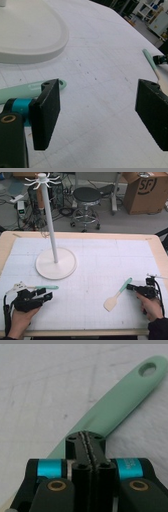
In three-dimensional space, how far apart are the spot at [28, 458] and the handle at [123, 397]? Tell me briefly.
Best guess: 3 inches.
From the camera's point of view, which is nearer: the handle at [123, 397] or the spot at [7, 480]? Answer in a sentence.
The handle at [123, 397] is closer to the camera.
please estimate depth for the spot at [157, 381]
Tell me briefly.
Close to 4 inches.
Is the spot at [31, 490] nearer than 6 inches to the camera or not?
Yes
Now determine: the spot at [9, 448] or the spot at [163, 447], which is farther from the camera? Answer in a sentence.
The spot at [9, 448] is farther.
